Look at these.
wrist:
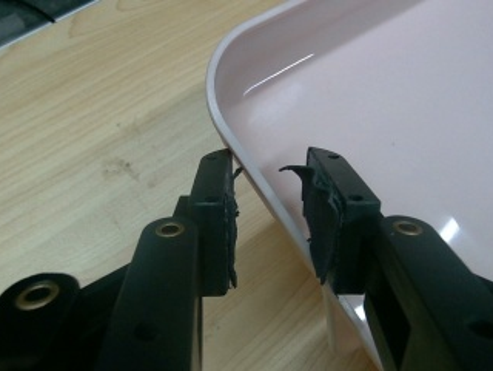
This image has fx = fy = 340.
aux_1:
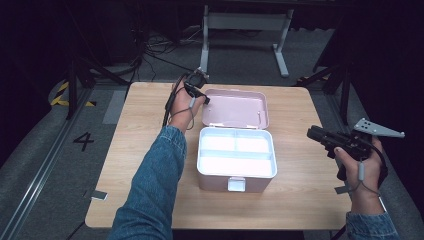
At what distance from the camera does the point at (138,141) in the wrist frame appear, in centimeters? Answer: Around 22.8 cm.
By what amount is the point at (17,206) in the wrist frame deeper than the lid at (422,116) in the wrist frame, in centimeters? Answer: It's 7.3 cm deeper.
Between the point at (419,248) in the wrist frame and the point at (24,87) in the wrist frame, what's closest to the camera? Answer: The point at (419,248) in the wrist frame, by the look of it.
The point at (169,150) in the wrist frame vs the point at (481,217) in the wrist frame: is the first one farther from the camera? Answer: yes
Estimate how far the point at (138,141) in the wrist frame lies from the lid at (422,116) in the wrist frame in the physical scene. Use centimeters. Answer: It comes to 17.3 cm.
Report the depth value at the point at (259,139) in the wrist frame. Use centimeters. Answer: Somewhere near 12.6 cm.
